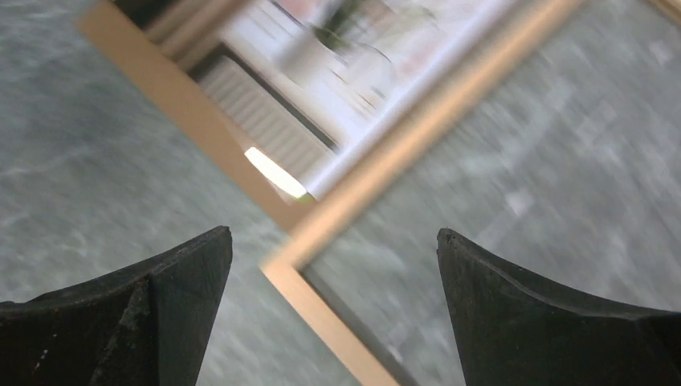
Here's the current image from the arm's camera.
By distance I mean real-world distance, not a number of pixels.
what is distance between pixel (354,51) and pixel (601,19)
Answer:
I get 23.3 centimetres.
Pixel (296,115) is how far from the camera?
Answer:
Roughly 31.2 centimetres.
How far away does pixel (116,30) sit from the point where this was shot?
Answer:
Its depth is about 33.5 centimetres.
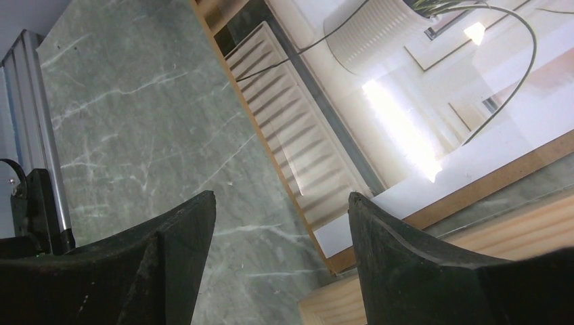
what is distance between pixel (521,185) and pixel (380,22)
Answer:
I get 10.5 centimetres.
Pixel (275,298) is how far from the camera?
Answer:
Roughly 18.1 centimetres.
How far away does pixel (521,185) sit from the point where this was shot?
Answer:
Its depth is about 12.5 centimetres.
